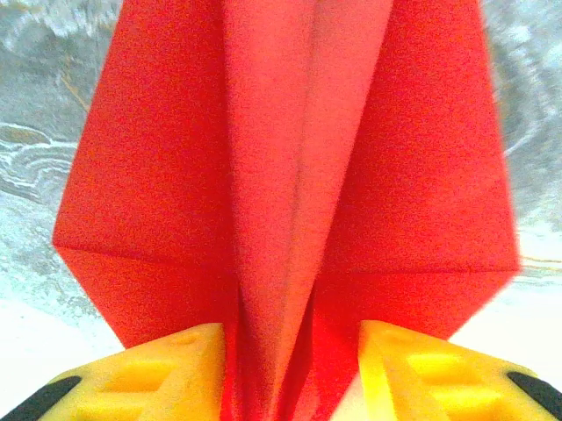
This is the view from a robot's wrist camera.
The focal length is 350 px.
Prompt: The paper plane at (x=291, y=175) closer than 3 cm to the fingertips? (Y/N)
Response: N

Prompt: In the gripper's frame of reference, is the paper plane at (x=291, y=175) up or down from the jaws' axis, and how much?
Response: 4.2 cm up

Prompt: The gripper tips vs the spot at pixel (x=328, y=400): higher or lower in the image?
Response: higher

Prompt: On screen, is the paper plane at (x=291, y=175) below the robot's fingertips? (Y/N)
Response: N

